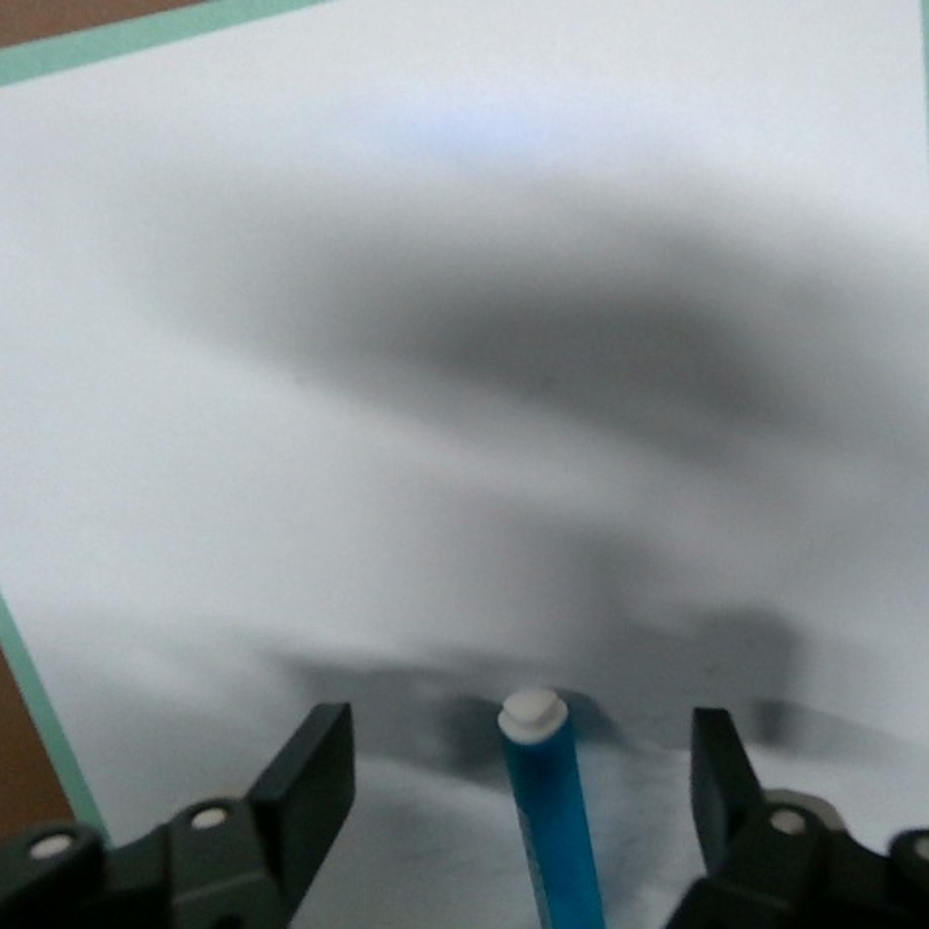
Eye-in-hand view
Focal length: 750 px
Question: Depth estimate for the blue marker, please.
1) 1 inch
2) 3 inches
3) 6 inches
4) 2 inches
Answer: 3

